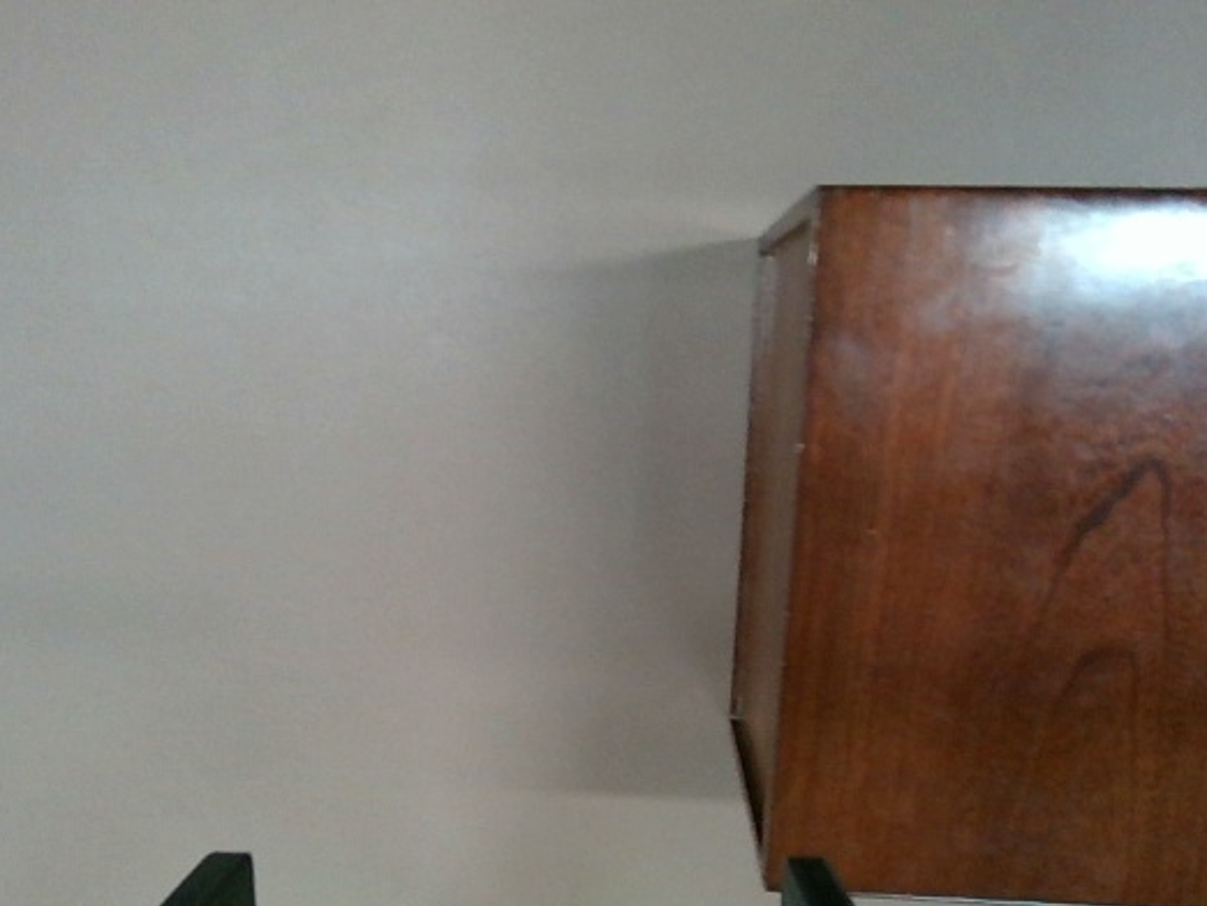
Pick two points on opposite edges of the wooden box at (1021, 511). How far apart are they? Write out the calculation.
Physical size ~ 33.8 cm
Endpoints: (1017, 897), (1026, 190)
Size in the image = sqrt((1026 - 1017)**2 + (897 - 190)**2) = 707 px
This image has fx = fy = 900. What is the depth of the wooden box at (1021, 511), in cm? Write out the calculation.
Distance from the camera = focal length * physical size / size in the image = 900 * 33.8 / 707 = 43.0 cm
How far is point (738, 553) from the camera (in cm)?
63.6
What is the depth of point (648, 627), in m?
0.654
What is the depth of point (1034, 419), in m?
0.398
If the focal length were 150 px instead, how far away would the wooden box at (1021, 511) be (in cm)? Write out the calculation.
Distance from the camera = focal length * physical size / size in the image = 150 * 33.8 / 707 = 7.2 cm
